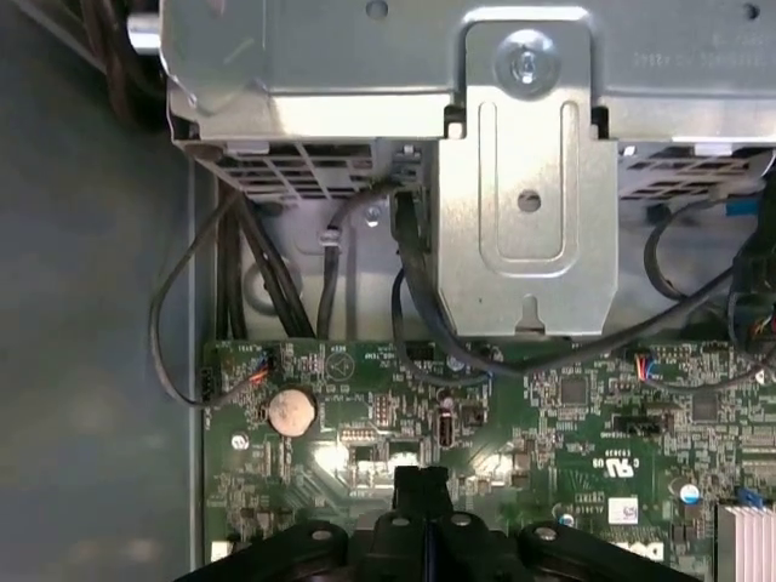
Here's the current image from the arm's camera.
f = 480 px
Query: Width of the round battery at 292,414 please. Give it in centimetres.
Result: 2.0 centimetres
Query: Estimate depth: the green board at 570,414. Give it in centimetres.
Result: 21.0 centimetres
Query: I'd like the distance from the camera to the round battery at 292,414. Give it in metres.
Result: 0.204 metres
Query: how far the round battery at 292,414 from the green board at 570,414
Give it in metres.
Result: 0.120 metres
